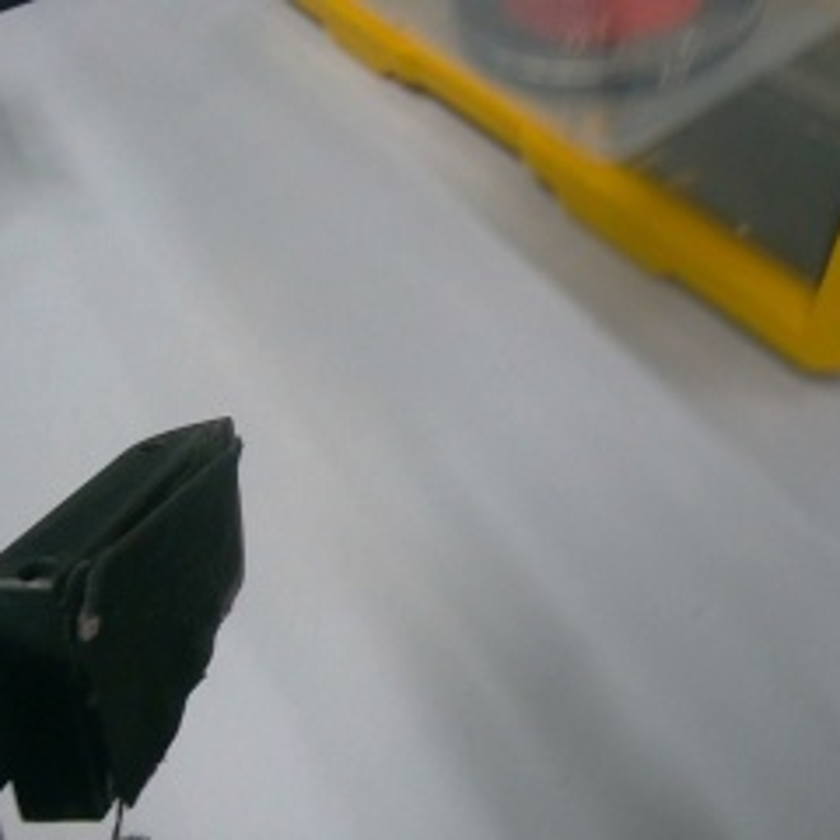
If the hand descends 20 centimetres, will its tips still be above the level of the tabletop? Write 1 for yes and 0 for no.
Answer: 0.
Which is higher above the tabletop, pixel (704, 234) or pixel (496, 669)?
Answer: Pixel (704, 234).
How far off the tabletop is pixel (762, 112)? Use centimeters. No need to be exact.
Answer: About 7 centimetres.
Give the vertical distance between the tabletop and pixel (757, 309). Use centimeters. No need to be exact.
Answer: About 2 centimetres.
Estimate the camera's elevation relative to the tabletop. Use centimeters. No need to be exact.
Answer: About 20 centimetres.
